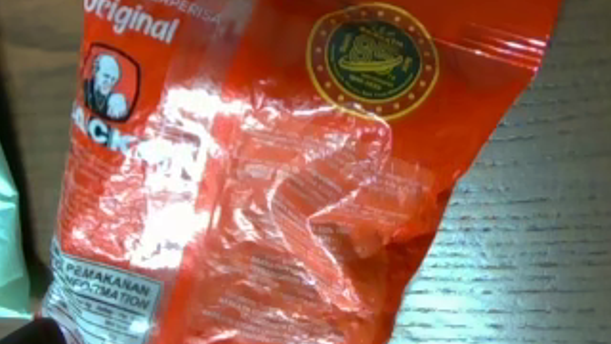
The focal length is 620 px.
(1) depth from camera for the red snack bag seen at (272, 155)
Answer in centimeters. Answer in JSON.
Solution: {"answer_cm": 14.1}
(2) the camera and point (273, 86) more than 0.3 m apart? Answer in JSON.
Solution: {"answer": false}
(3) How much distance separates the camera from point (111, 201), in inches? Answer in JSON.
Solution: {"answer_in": 6.1}
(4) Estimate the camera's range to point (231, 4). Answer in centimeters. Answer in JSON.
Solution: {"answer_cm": 13.6}
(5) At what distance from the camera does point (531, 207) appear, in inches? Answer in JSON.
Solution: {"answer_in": 6.2}
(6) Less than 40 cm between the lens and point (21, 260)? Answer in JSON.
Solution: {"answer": true}
